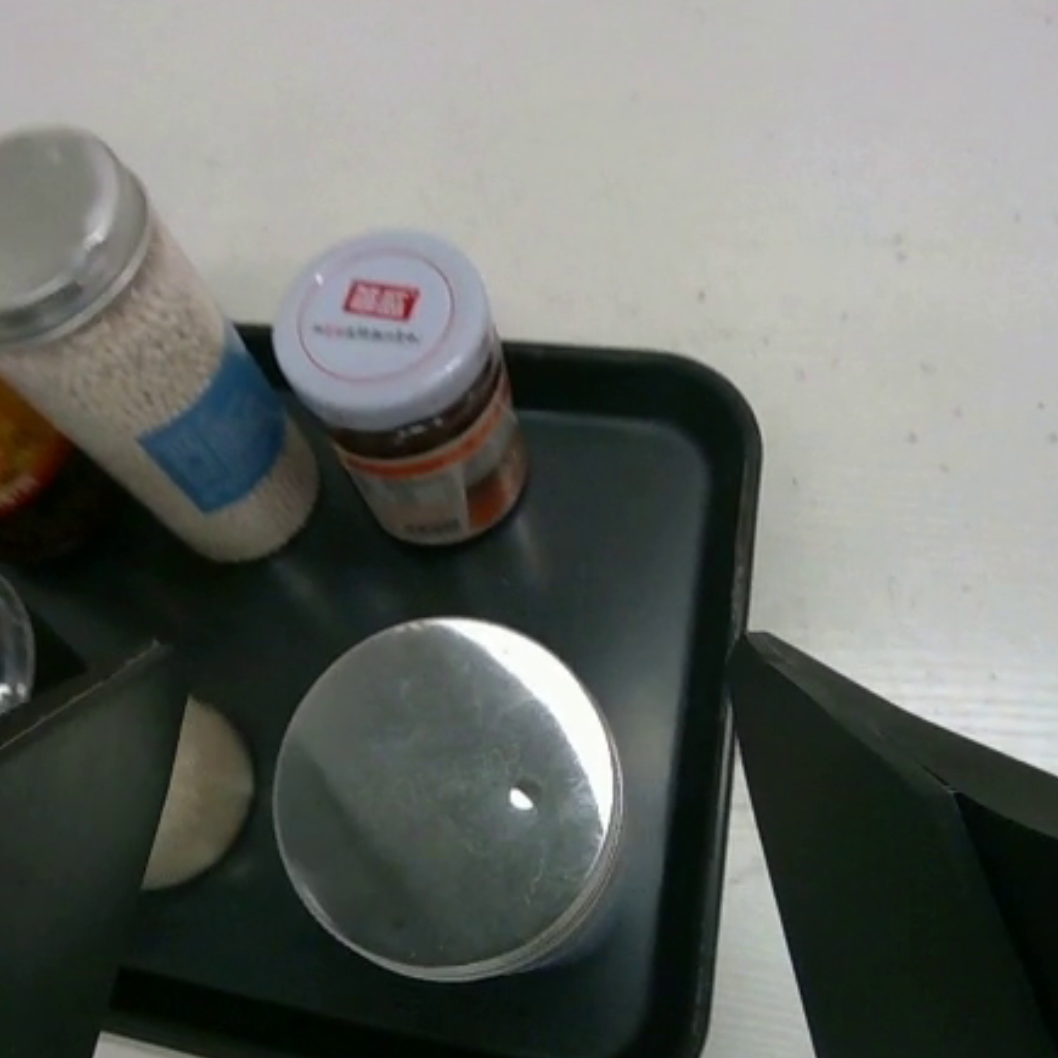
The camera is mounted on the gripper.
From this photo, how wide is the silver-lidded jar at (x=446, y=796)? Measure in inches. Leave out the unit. 2.3
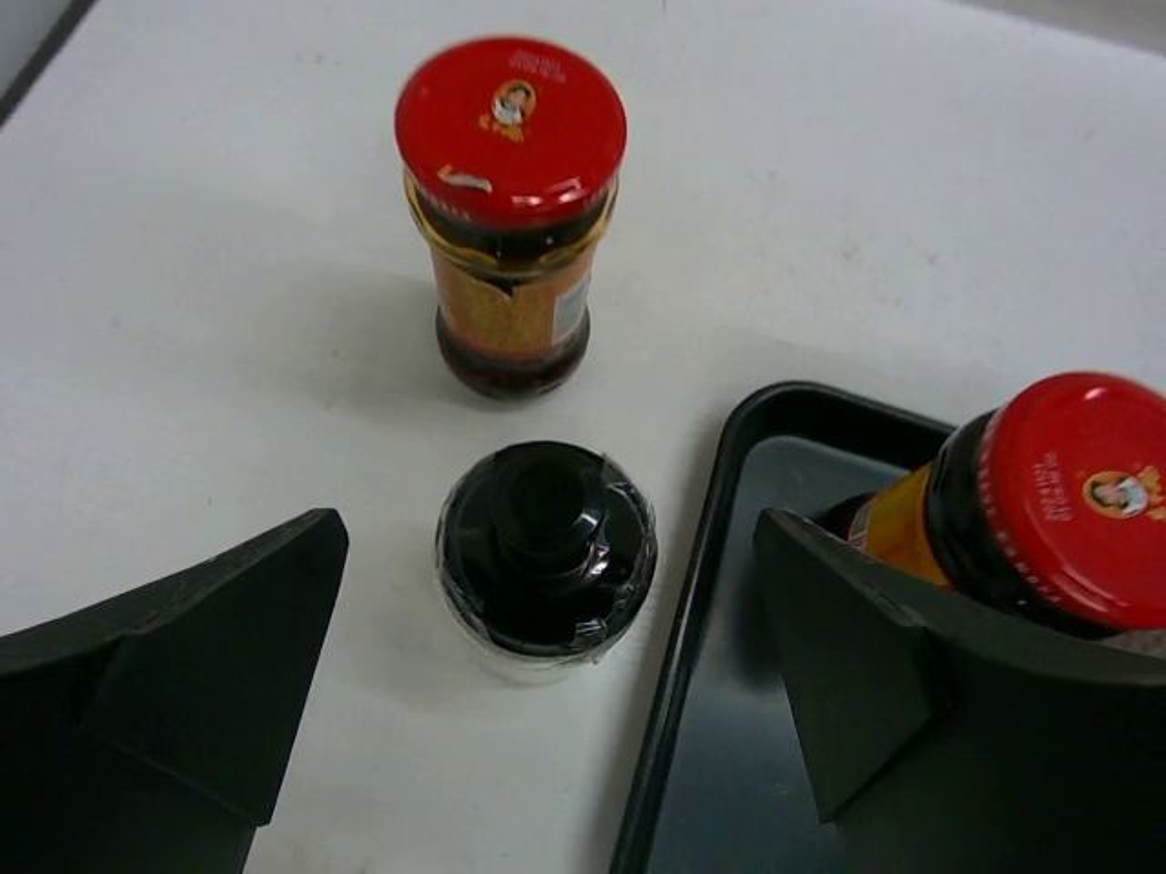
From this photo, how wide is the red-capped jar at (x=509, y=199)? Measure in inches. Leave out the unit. 2.4
